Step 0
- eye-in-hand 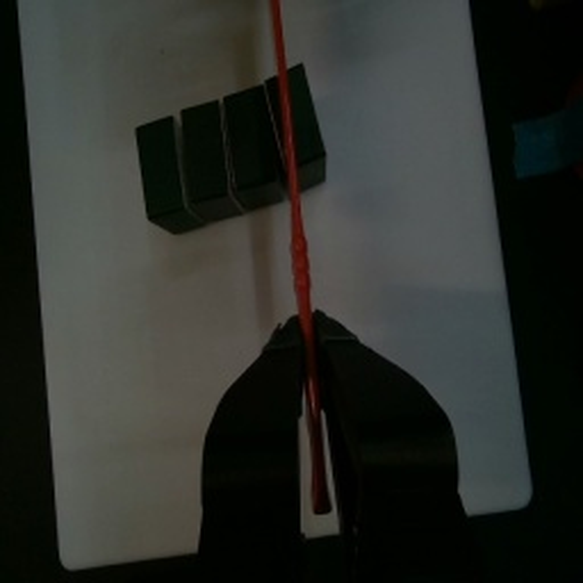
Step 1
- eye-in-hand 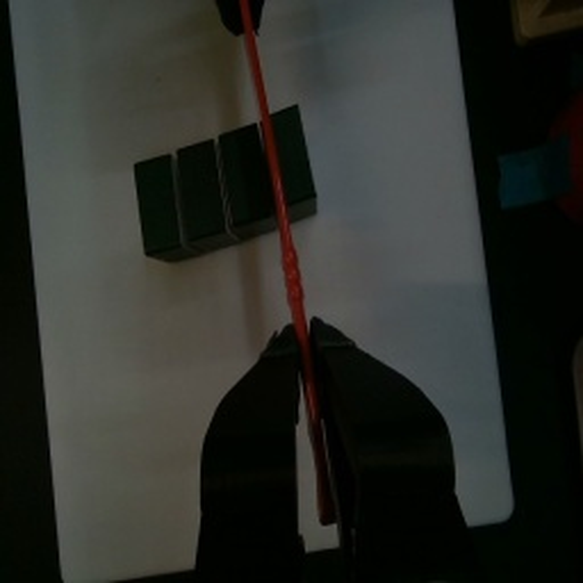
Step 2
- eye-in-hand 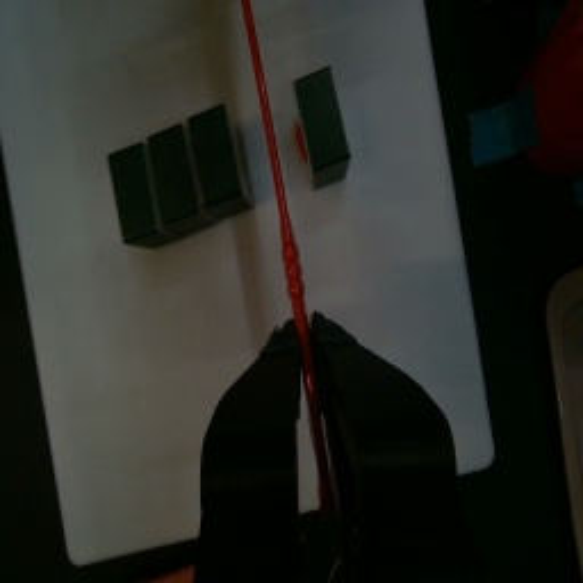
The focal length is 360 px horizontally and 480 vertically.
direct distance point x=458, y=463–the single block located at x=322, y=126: 6.1 inches
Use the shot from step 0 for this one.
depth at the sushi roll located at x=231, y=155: 6.1 inches
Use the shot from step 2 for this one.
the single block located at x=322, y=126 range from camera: 6.7 inches
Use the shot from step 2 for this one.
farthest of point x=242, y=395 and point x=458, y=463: point x=458, y=463
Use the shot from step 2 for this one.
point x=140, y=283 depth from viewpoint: 8.1 inches
